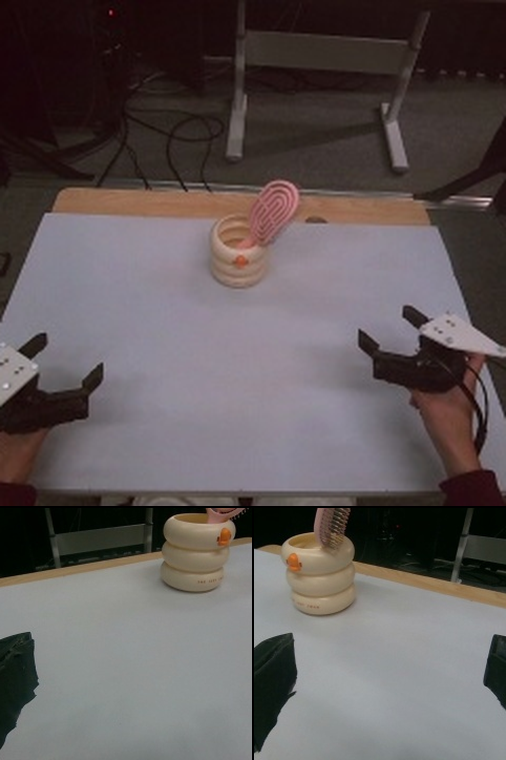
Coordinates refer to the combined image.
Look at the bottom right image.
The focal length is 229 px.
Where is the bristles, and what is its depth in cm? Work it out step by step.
Pixel: (335, 524)
Edges: (314, 521), (344, 529)
Span in pixels = √((344 - 314)² + (529 - 521)²) = 31 px
Physical span ≈ 3.7 cm
Distance = focal length · physical span / span in pixels = 229 · 3.7 / 31 = 27.3 cm
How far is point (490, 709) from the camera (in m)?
0.214
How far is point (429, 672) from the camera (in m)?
0.252
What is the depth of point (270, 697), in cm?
7.2
